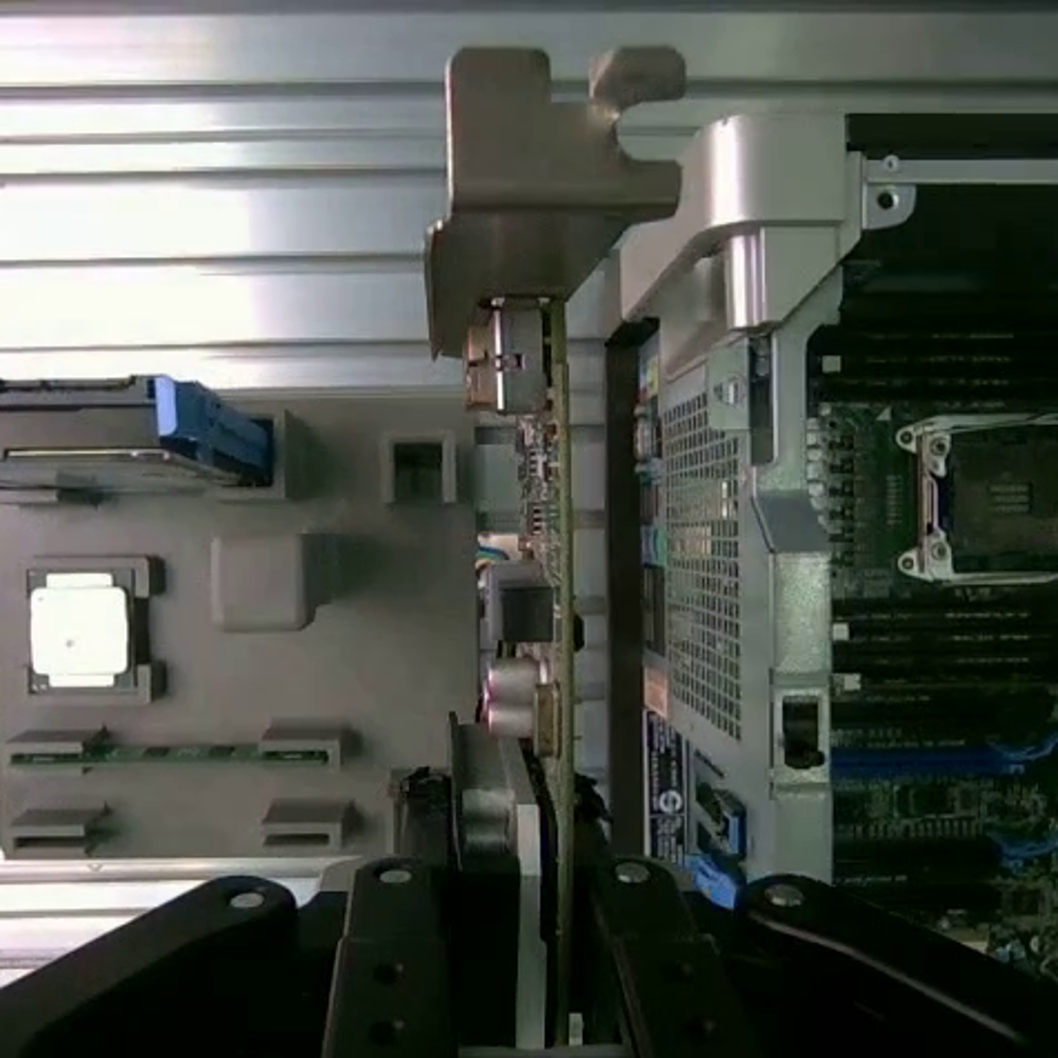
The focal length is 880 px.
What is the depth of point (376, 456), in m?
0.397
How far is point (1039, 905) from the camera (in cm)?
39.1
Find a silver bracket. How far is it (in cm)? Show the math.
Location: (543, 187)
Edges: (450, 195), (674, 209)
Span in the image = sqrt((674 - 450)^2 + (209 - 195)^2) = 224 px
Physical span ≈ 2.6 cm
Depth = focal length * physical span / span in the image = 880 * 2.6 / 224 = 10.2 cm
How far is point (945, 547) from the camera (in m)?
0.381
